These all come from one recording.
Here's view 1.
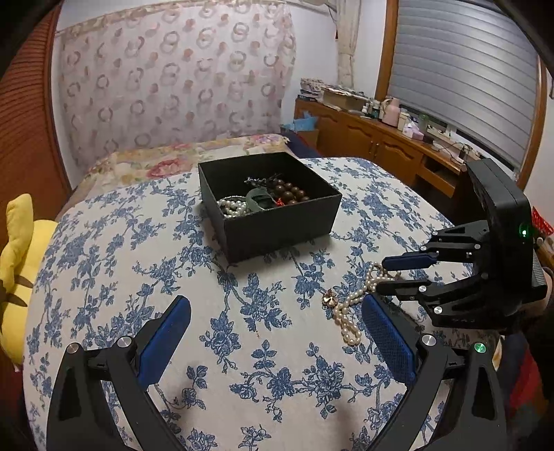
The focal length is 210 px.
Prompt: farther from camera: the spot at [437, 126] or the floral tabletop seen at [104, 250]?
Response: The spot at [437, 126]

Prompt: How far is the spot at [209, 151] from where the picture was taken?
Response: 1140 mm

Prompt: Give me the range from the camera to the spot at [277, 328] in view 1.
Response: 162 mm

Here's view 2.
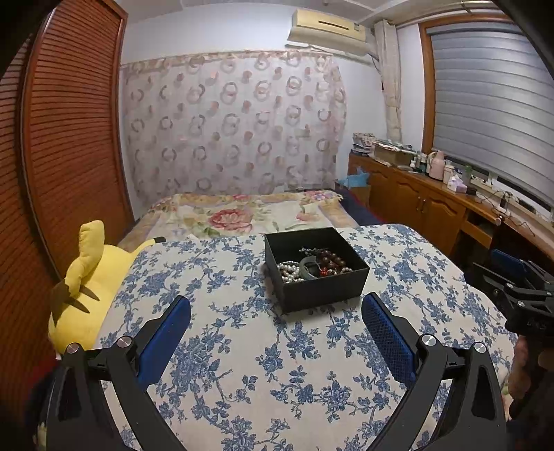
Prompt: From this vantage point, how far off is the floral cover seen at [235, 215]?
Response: 1233 mm

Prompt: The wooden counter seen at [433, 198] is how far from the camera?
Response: 1197 mm

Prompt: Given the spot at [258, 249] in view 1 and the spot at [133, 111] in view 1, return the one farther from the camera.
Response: The spot at [133, 111] in view 1

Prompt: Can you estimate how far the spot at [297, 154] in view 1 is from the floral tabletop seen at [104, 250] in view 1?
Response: 1178 mm

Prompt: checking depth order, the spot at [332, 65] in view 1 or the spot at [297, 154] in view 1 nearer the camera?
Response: The spot at [297, 154] in view 1

